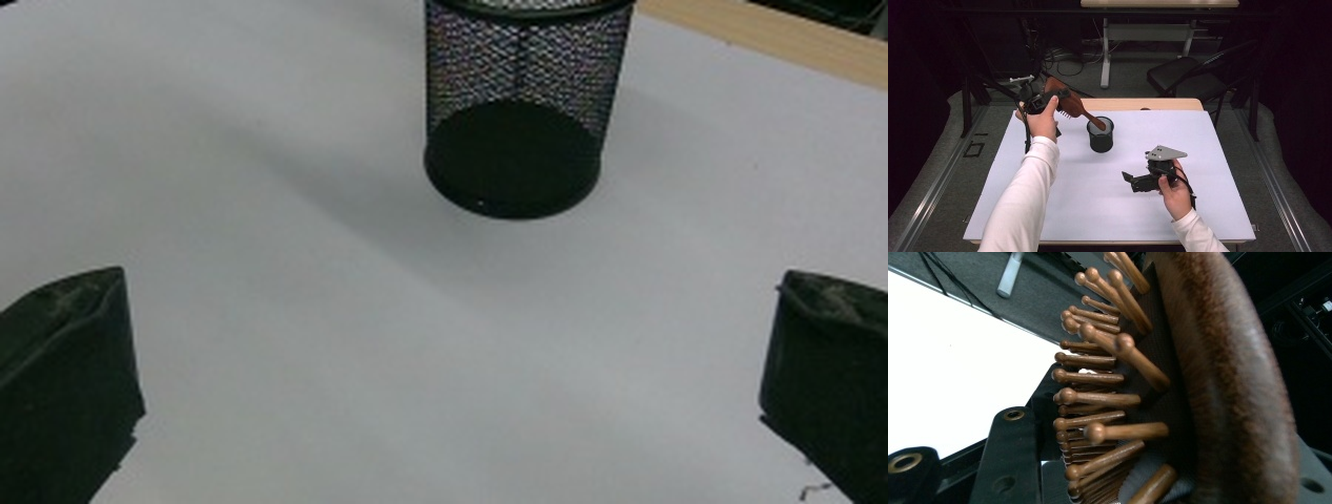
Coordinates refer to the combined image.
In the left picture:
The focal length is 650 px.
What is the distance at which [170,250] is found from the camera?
0.272 meters

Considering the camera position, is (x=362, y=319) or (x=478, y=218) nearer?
(x=362, y=319)

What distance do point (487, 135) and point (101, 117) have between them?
0.222 m

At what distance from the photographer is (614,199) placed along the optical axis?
29.6 cm

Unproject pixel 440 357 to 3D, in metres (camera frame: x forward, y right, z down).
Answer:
(0.238, -0.002, 0.039)

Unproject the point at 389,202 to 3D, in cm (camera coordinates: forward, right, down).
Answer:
(29.3, -2.5, -2.2)

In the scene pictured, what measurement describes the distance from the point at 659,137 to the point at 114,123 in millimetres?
285

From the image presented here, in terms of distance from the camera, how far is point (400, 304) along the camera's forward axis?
0.836 feet

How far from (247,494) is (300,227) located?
12.0cm

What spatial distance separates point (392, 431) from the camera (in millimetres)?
218

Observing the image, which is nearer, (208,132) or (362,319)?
(362,319)

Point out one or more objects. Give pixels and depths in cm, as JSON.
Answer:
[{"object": "cup", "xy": [522, 72], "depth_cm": 23.4}]

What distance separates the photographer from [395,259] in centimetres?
27.1

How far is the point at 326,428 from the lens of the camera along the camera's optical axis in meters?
0.219

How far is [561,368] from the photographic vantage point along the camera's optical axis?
0.236 metres

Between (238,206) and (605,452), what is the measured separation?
7.38 inches

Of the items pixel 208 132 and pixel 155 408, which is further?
pixel 208 132

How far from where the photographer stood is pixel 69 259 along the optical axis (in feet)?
0.880
